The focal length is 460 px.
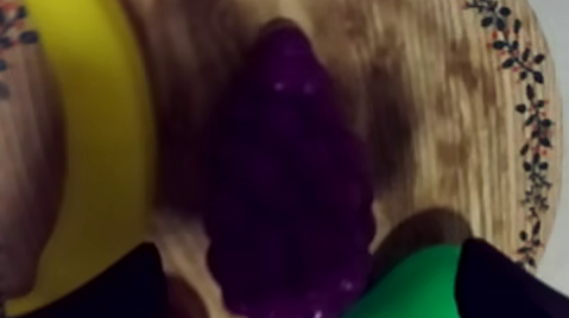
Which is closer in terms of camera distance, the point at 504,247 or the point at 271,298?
the point at 271,298

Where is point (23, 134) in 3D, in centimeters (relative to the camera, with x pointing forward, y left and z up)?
(15.5, 9.9, 0.9)

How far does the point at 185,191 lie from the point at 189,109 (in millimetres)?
33

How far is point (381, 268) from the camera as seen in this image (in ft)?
0.697

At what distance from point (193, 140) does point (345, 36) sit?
73 millimetres

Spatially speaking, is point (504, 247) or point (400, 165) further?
point (504, 247)

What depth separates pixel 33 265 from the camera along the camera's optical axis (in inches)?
6.53

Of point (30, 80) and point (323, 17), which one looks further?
point (323, 17)

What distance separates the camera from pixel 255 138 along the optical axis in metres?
0.148

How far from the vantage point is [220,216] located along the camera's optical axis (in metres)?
0.153

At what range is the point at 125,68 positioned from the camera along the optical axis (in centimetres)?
13.3

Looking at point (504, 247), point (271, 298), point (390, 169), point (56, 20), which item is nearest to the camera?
point (56, 20)

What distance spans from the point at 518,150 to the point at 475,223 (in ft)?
0.144

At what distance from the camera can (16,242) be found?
0.162m

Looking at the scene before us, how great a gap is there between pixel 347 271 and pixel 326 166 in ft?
0.122

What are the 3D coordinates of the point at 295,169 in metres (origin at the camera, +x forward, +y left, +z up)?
(0.146, -0.003, -0.003)

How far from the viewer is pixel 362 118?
19.4 cm

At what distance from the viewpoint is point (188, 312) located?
0.603ft

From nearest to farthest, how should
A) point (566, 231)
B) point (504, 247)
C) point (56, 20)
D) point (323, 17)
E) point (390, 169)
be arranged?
point (56, 20) → point (323, 17) → point (390, 169) → point (504, 247) → point (566, 231)

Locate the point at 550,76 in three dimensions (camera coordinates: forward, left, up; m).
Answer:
(0.204, -0.134, 0.042)

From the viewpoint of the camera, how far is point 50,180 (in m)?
0.162

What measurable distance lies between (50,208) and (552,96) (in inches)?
9.42

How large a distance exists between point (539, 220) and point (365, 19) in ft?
0.486
